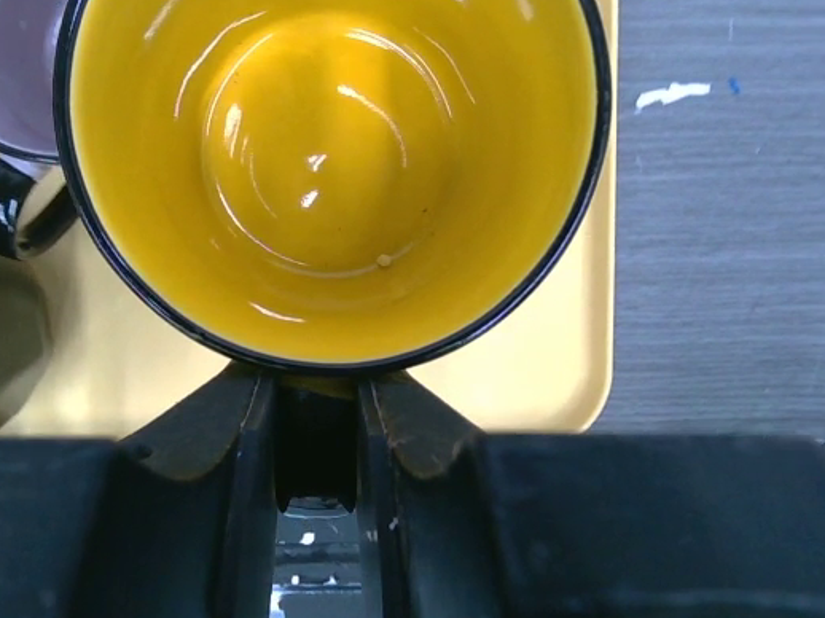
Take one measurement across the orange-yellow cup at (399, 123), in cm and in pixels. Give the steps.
Real size ≈ 8.8 cm
Endpoints: (58, 123), (607, 123)
Apparent size = 607 − 58 = 549 px
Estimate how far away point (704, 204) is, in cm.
25.9
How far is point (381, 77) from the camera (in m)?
0.132
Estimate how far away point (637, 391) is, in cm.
26.7
